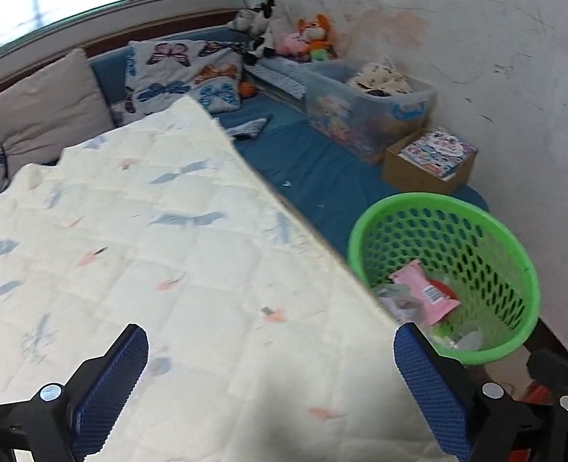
Check the photo: how much farther is the spot at pixel 389,215 than the quilted mattress seen at 127,260? Report lengths in m. Answer in a sentence.
=> Along the optical axis, the spot at pixel 389,215 is offset behind the quilted mattress seen at 127,260 by 0.126 meters.
How far does the camera sit from the spot at pixel 465,355? Report lengths in m. Answer in a sentence.
=> The spot at pixel 465,355 lies at roughly 0.258 meters from the camera.
Is the spot at pixel 335,214 or the spot at pixel 273,58 the nearer one? Answer in a sentence.
=> Between the spot at pixel 335,214 and the spot at pixel 273,58, the one closer to the camera is the spot at pixel 335,214.
I want to know how far the quilted mattress seen at 127,260 is from the spot at pixel 19,207. Report lengths in m. Answer in a sentence.
=> Measured in 3D, the distance from the quilted mattress seen at 127,260 to the spot at pixel 19,207 is 0.291 meters.
Distance of the spot at pixel 19,207 from the lens? Report lengths in m. Answer in a sentence.
=> From the look of it, the spot at pixel 19,207 is 0.389 meters from the camera.
Can you tell how far the spot at pixel 345,150 is from the camera? Report lengths in m. Answer in a sentence.
=> From the viewpoint of this photo, the spot at pixel 345,150 is 1.053 meters away.
What depth does the camera see the spot at pixel 143,318 at? Report lengths in m. Answer in a sentence.
=> The depth of the spot at pixel 143,318 is 0.260 meters.
